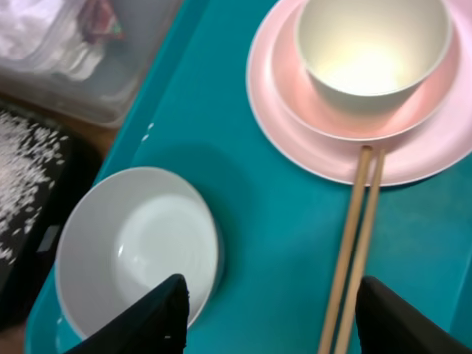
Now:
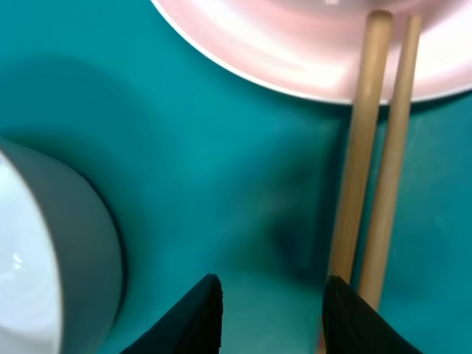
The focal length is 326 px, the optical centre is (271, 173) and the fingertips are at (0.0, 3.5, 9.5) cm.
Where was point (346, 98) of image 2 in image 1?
[350, 181]
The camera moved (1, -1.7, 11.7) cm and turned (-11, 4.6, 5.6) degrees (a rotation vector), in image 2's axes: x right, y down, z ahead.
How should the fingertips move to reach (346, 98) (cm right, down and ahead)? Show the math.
Match in image 1: (350, 181)
Lens distortion: small
Without the rotation = (350, 181) rotated by (11, -4.6, -5.6) degrees = (321, 112)
Parallax in x = 321 - 346 = -25 px
Pixels from centre = 321 - 271 = 50 px
Depth = (focal length * move right - pixels from centre * move ahead) / parallax = (326 * 1 - 50 * 11.7) / (-25) = (326 - 585) / (-25) = -259 / (-25) = 10.4 cm
Right of the camera = (x - centre x) * depth / focal length = (346 - 271) * 10.4 / 326 = 2.4 cm
Down from the camera = (y - centre y) * depth / focal length = (98 - 173) * 10.4 / 326 = -2.4 cm
From the fingertips = (right, down, depth) - fingertips = (2.4, -2.4, 10.4) - (0.0, 3.5, 9.5) = (2.4, -5.9, 0.9) cm
Would closing now pinch that exact spot? no
